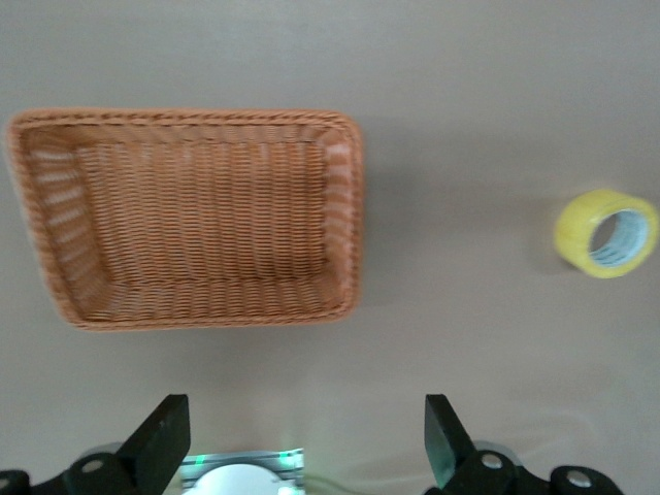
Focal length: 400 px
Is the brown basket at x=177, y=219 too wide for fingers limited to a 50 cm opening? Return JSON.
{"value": false}
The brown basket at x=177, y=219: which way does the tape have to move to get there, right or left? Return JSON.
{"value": "left"}
